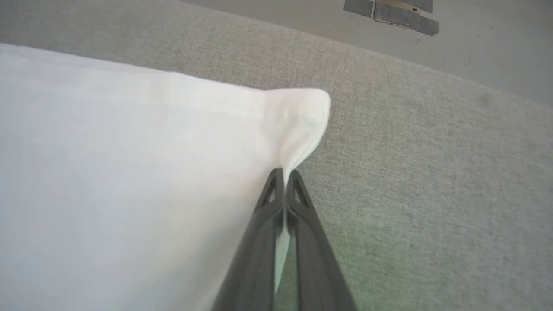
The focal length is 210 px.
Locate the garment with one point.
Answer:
(130,172)

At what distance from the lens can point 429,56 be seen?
0.49 metres

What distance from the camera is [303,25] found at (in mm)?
505

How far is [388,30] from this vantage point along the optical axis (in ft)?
1.65

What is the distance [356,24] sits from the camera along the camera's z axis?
1.659 feet

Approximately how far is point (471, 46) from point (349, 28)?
31.1 cm

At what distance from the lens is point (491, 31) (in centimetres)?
51.1

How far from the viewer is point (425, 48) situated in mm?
498

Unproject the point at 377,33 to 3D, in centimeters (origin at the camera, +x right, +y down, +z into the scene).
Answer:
(24.4, -29.4, 50.3)

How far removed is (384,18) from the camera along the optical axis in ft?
1.66

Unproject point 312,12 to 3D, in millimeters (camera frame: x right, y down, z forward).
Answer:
(88, -349, 510)

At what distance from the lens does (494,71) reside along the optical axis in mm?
492
